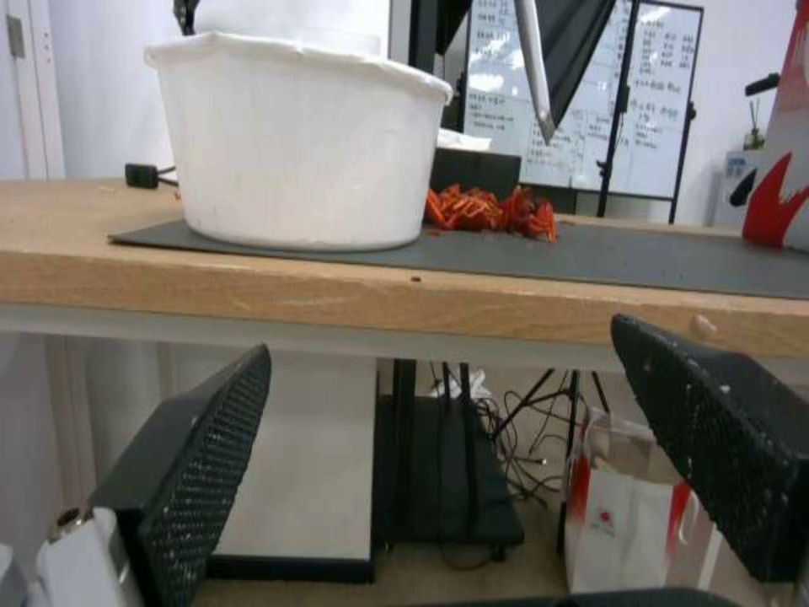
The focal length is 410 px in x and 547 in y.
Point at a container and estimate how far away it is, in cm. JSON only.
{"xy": [304, 144], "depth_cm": 24.2}
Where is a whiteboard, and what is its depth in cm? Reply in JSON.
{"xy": [498, 110], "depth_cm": 246.9}
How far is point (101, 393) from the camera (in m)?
0.908
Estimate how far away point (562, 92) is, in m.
1.144
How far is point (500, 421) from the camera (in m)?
1.663
